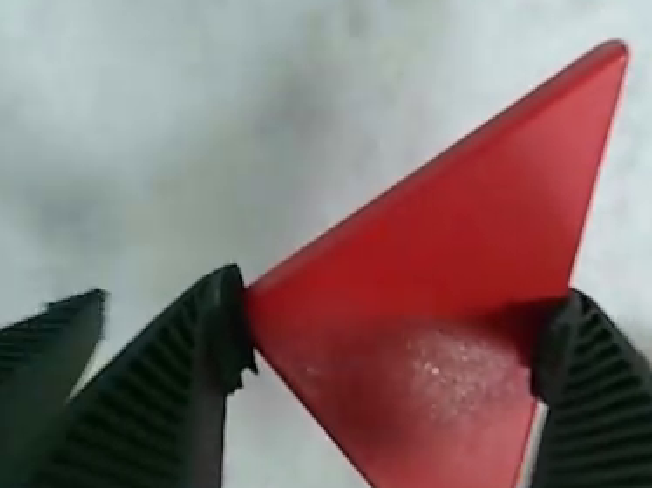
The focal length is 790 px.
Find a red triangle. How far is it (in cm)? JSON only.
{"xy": [454, 230], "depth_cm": 12.1}
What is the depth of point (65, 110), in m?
0.206
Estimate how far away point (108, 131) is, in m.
0.205
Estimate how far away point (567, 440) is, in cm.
9.2
